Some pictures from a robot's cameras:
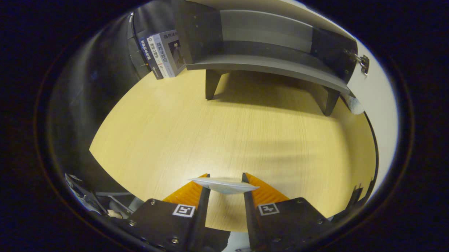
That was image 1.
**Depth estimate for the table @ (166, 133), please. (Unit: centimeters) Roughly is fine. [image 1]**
25

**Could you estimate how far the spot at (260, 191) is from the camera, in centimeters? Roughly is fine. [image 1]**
9

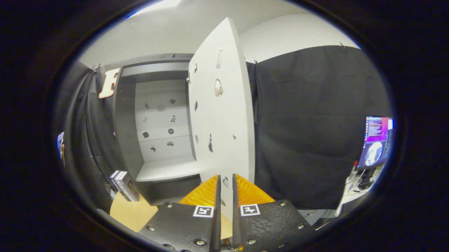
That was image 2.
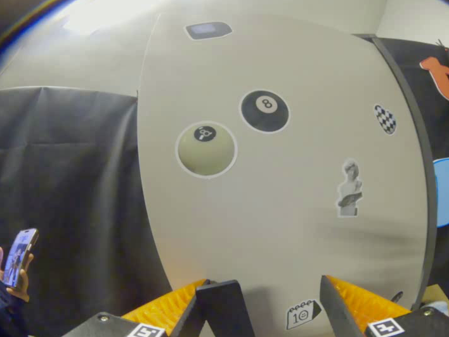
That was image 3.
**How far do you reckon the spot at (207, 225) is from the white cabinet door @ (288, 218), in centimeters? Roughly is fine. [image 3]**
6

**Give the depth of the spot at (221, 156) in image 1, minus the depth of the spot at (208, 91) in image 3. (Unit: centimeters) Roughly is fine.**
6

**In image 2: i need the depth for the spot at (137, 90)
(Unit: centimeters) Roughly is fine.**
56

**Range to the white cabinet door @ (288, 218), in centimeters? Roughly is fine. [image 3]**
15

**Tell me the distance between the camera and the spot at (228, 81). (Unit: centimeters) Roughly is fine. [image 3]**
15

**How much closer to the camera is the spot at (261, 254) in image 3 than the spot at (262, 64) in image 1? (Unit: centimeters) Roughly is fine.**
4

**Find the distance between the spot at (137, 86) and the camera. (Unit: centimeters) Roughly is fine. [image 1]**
43

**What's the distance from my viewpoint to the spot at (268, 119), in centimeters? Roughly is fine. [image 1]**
25

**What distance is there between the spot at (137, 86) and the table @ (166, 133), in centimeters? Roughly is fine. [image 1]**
42

